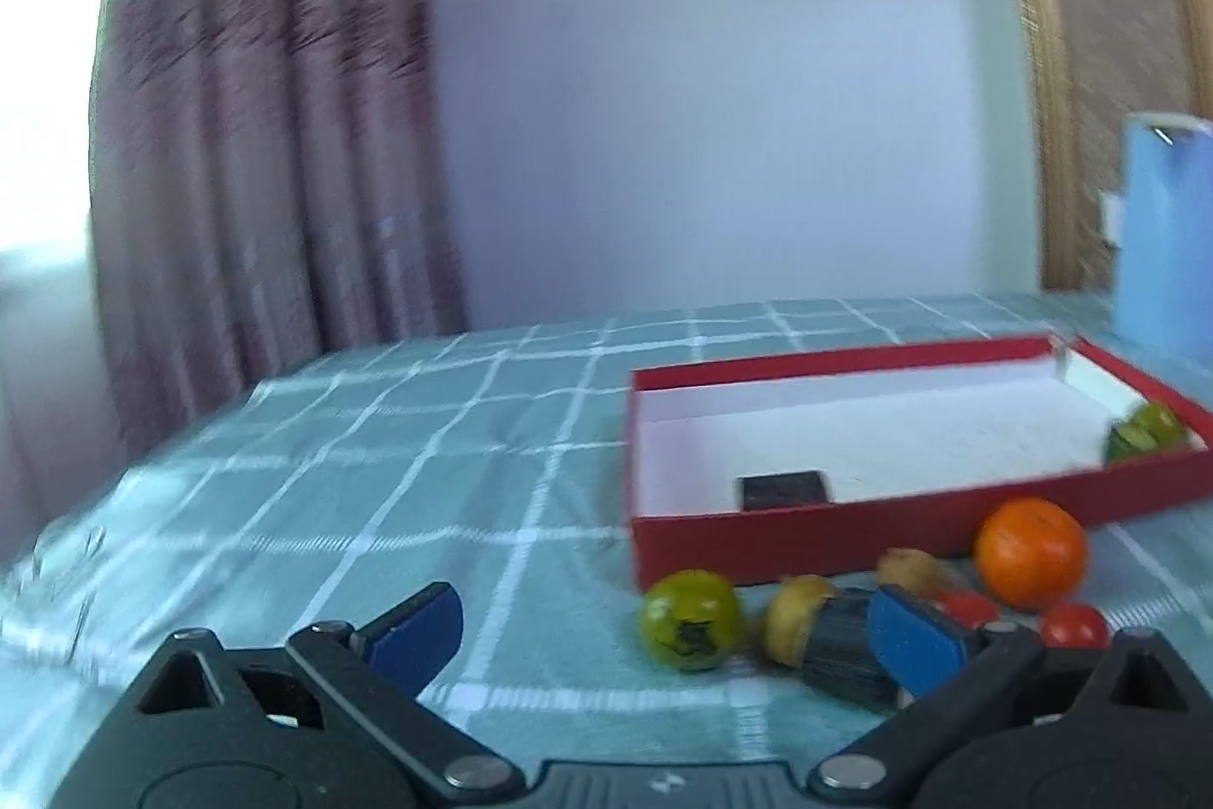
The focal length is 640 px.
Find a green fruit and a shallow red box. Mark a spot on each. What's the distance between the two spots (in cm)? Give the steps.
Green fruit: at (692, 612), depth ≈ 18.3 cm
Shallow red box: at (920, 438), depth ≈ 33.4 cm
Offset in the image plane ≈ 14.1 cm
Depth offset = 33.4 - 18.3 = 15.1 cm
Distance = √(offset in the image plane² + depth offset²) = √(14.1² + 15.1²) = 20.7 cm
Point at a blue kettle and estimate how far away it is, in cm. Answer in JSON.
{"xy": [1177, 272], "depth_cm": 43.3}
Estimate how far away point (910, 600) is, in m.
0.123
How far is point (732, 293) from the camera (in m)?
1.223
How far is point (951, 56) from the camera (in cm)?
93.6
